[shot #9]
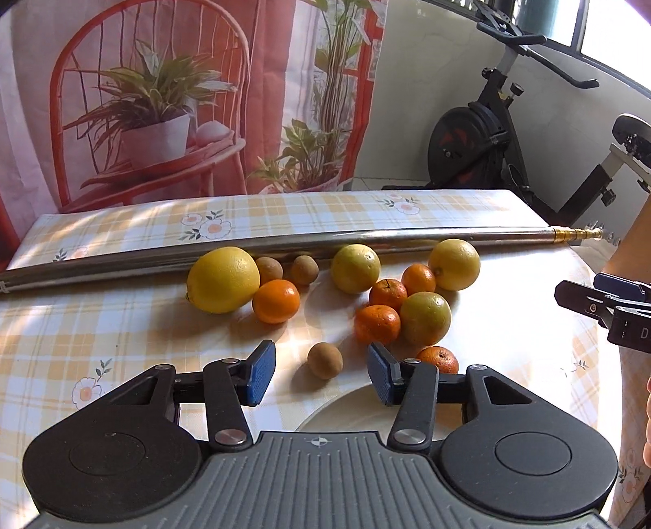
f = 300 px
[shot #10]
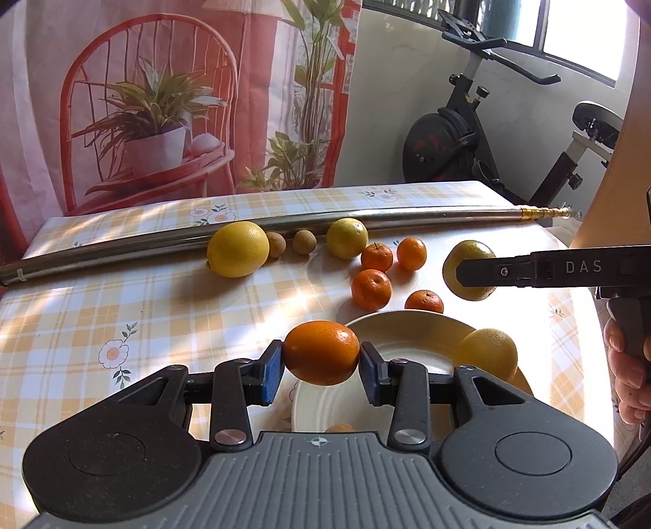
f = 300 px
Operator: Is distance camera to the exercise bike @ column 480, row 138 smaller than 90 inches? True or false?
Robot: true
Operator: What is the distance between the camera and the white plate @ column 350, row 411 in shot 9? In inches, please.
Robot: 7.3 inches
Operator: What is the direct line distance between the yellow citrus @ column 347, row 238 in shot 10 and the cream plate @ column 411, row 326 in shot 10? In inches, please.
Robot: 4.8 inches
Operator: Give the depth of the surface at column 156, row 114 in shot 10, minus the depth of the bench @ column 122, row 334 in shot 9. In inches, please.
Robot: 9.5 inches
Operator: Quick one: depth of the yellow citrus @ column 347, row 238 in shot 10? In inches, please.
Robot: 12.8 inches
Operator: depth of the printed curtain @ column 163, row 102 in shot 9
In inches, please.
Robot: 16.6 inches
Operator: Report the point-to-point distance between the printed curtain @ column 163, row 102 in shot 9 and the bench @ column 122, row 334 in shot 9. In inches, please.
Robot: 16.6 inches
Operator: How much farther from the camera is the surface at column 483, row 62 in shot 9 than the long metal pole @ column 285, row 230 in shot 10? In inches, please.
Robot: 28.6 inches
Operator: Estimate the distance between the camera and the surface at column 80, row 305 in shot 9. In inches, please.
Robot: 9.2 inches
